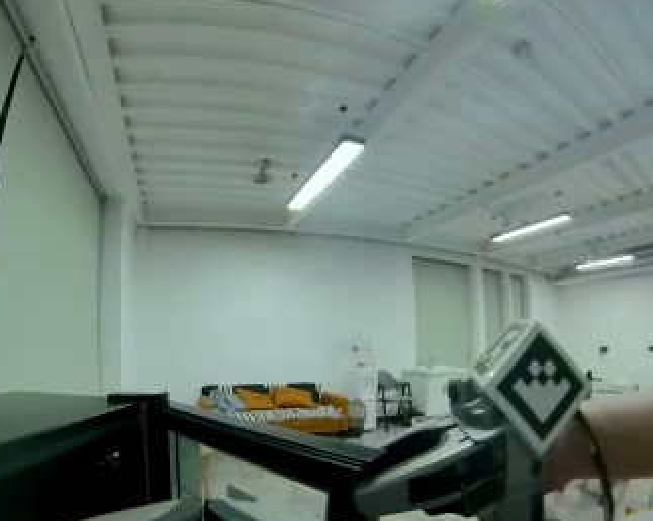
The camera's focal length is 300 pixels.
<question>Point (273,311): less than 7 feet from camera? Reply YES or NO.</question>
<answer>NO</answer>
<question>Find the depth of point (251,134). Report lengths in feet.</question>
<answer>about 8.8 feet</answer>
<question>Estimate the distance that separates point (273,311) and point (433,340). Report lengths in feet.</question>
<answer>about 9.2 feet</answer>
